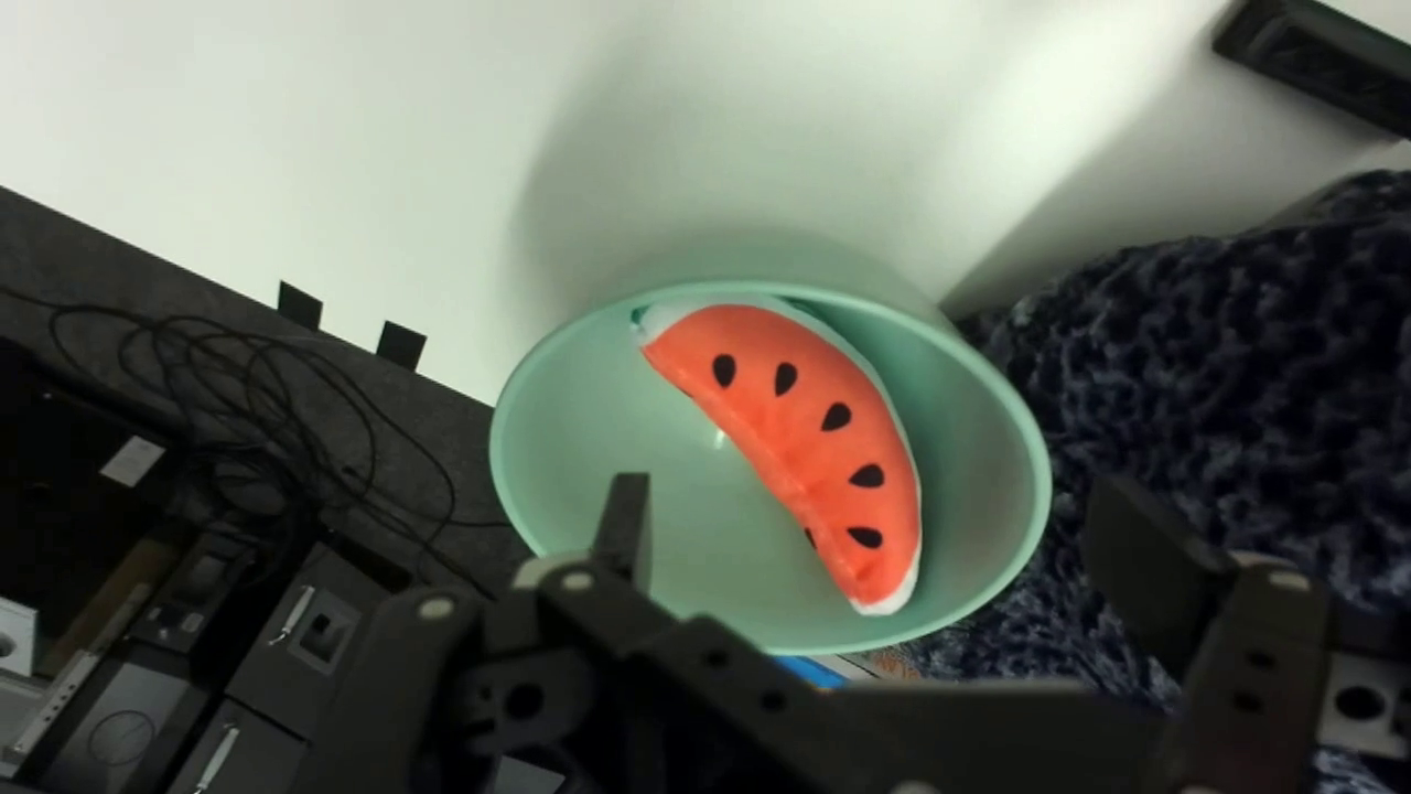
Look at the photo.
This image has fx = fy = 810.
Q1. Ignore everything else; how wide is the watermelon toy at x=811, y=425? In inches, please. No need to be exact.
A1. About 2 inches across.

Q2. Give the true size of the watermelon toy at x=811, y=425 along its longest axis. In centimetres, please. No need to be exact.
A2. It measures roughly 11 centimetres.

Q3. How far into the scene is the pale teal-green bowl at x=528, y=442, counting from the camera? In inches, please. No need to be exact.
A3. 10 inches.

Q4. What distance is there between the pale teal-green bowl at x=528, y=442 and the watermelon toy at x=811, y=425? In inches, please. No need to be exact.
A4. Close to 4 inches.

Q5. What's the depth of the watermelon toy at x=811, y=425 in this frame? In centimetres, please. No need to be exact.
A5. Around 26 centimetres.

